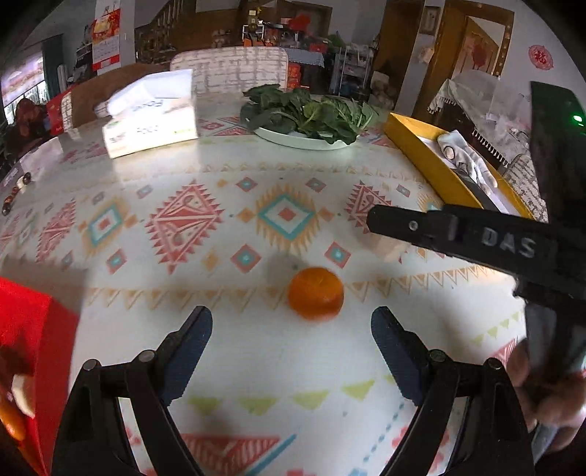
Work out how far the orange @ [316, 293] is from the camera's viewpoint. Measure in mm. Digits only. 121
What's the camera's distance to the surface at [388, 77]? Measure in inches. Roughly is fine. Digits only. 94
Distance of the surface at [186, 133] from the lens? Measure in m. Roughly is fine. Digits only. 0.25
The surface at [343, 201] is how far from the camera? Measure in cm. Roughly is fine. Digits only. 22
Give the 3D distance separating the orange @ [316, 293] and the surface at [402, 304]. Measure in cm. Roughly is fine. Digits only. 8
